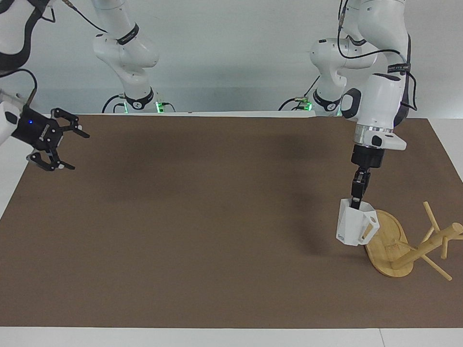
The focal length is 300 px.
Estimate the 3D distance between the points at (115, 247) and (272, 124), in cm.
75.2
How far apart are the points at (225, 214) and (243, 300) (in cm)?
27.0
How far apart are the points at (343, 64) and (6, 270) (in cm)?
131.3
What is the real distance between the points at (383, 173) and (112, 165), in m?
0.988
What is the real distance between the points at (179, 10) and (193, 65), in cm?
32.1
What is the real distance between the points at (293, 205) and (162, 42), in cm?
118.5
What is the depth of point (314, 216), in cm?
97.9
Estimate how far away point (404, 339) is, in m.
0.775
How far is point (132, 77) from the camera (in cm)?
119.0
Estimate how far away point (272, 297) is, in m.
0.829
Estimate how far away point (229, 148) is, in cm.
114.1
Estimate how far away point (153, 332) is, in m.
0.774
